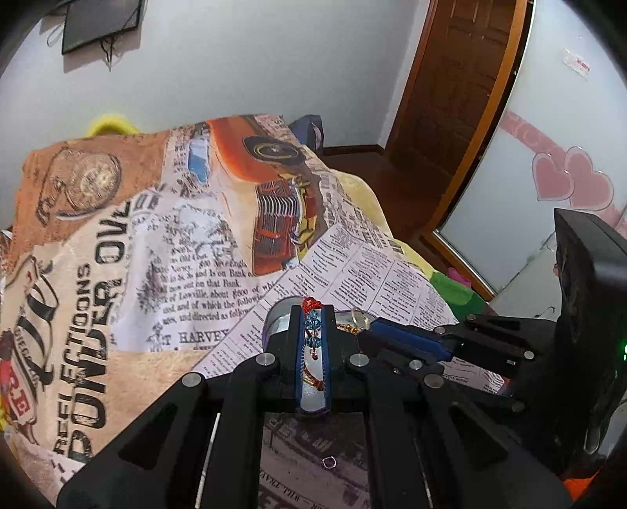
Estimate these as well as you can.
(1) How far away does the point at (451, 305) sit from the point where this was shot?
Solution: The range from the camera to the point at (451, 305) is 25 cm.
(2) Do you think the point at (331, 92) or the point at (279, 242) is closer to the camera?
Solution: Between the point at (331, 92) and the point at (279, 242), the one that comes first in depth is the point at (279, 242).
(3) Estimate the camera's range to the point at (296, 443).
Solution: From the lens, the point at (296, 443) is about 14 cm away.
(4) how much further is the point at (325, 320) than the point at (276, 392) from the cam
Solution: From the viewpoint, the point at (325, 320) is farther than the point at (276, 392) by approximately 4 cm.
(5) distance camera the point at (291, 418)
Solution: The estimated depth of the point at (291, 418) from the camera is 15 cm.
